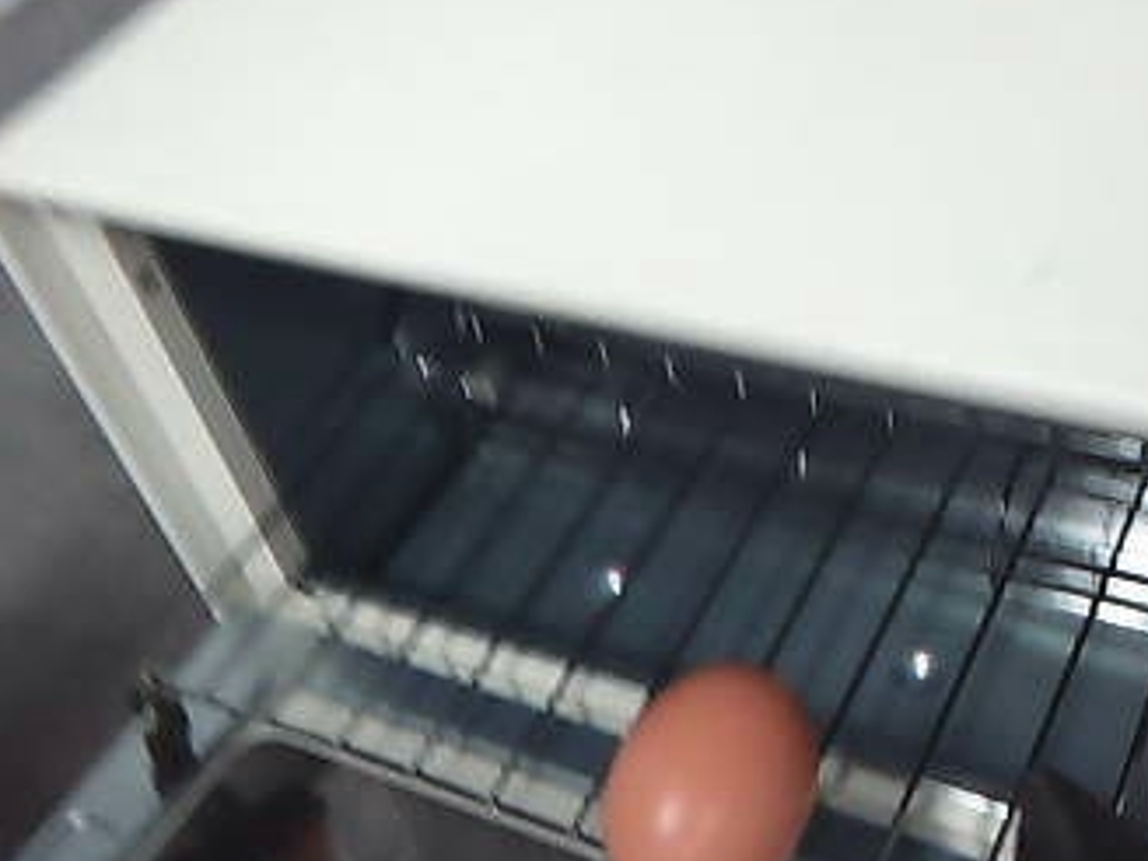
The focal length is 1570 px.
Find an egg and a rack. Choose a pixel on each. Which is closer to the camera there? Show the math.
Egg: pixel (715, 778), depth ≈ 35.7 cm
Rack: pixel (652, 509), depth ≈ 51.2 cm
Compare the depths: 35.7 < 51.2
Closer: egg
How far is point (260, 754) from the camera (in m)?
0.496
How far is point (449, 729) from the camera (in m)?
0.467
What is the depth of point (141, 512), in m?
0.589
